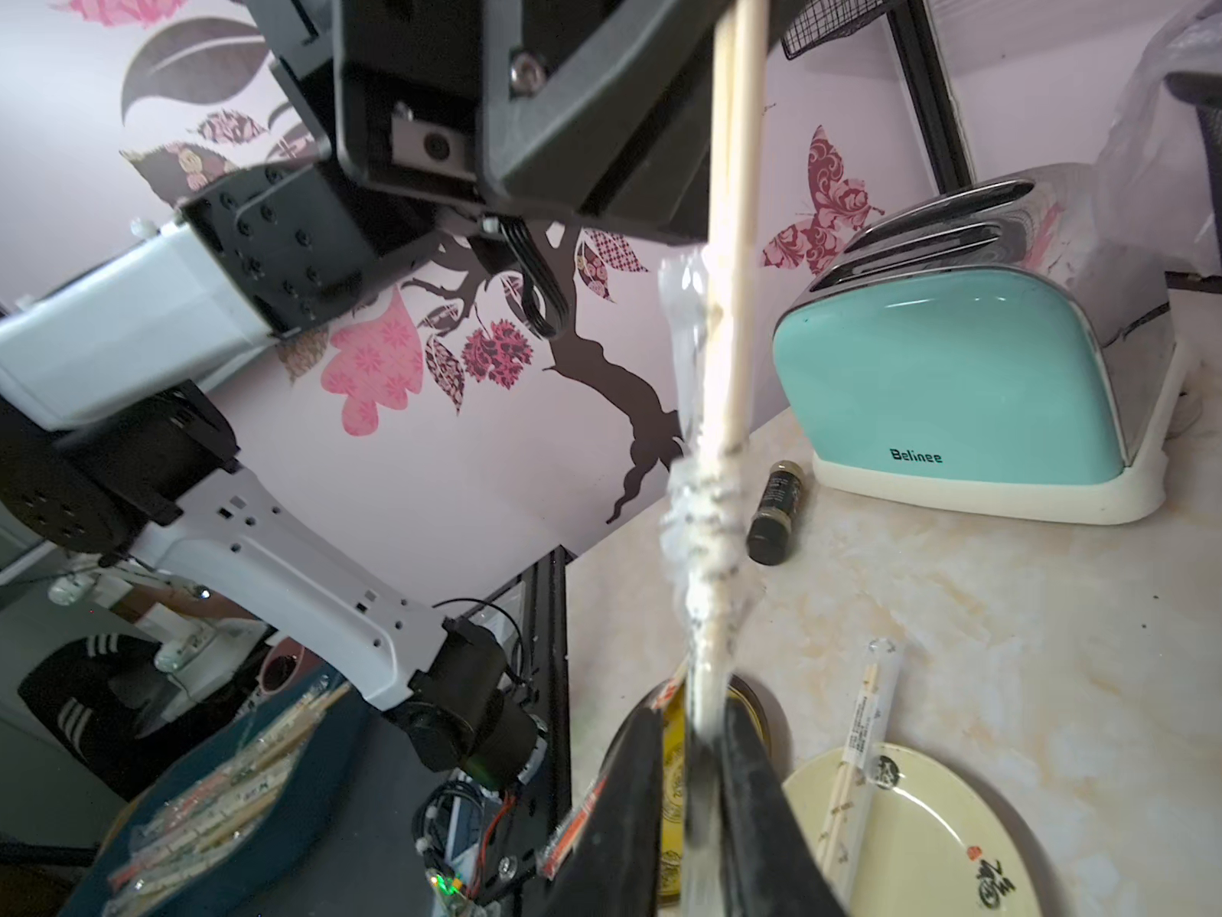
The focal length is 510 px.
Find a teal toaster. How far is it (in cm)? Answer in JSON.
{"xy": [964, 379], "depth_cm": 35.4}
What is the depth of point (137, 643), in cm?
112.6
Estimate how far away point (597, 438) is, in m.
0.73
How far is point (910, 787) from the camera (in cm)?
30.2
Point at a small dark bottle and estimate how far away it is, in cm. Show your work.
Pixel: (773, 513)
Opposite edges: (764, 564), (793, 463)
Size in pixels = sqrt((793 - 764)^2 + (564 - 463)^2) = 105 px
Actual size: about 11.1 cm
Distance from the camera = focal length * actual size / size in pixels = 510 * 11.1 / 105 = 53.9 cm
